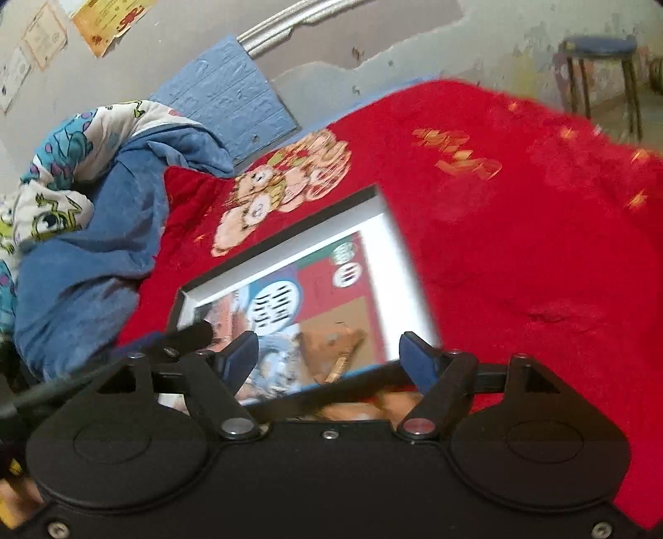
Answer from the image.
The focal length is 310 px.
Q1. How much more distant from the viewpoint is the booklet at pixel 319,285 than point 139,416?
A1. Something like 27.1 cm.

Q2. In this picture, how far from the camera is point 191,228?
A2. About 67.2 cm.

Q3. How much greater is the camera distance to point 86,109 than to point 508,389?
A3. 70.0 cm farther.

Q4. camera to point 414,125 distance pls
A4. The depth is 47.5 cm.

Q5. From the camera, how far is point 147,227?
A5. Estimated at 68.0 cm.

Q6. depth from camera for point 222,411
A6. Somewhere near 6.1 cm.

